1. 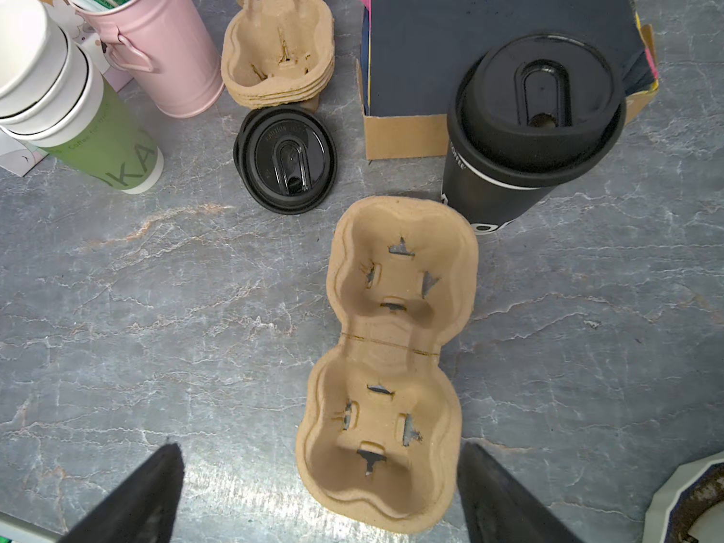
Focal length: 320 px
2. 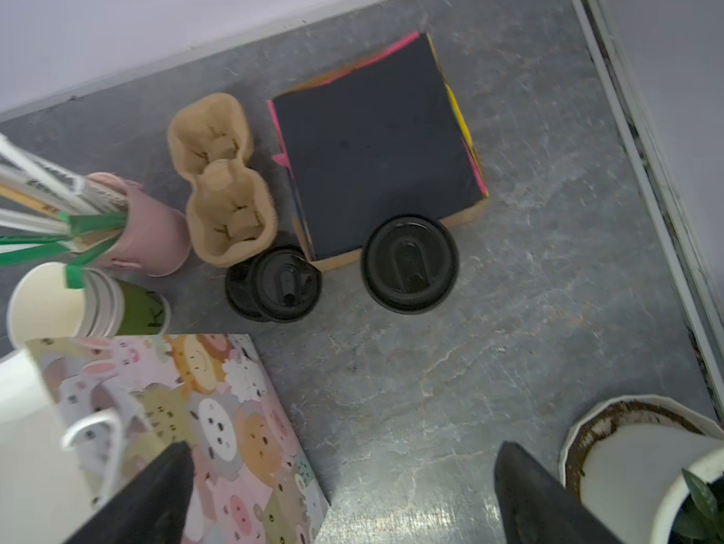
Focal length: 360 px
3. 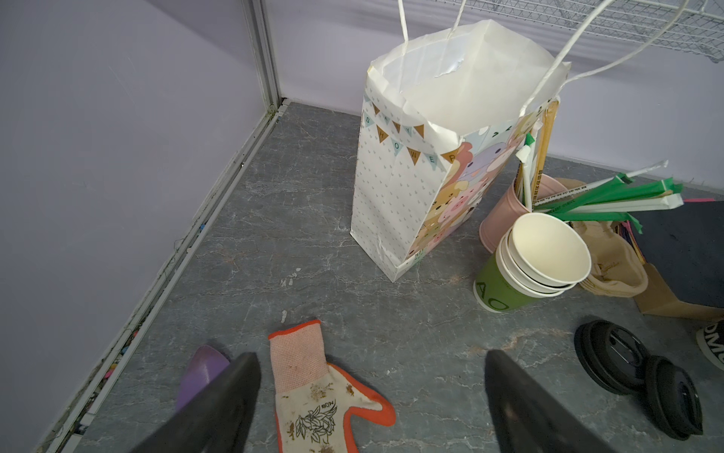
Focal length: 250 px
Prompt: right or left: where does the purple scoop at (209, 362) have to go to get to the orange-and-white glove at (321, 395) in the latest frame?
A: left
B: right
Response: B

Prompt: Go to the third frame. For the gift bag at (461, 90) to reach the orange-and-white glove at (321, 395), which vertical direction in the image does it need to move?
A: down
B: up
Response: A

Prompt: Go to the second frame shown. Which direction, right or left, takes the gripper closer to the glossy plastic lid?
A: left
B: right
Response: B

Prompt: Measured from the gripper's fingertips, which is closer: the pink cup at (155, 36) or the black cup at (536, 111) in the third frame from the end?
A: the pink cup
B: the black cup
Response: B

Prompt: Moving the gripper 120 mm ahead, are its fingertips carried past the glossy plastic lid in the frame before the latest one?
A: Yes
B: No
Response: B

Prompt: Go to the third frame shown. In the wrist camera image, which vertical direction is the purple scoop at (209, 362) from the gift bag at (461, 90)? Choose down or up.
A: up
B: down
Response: B

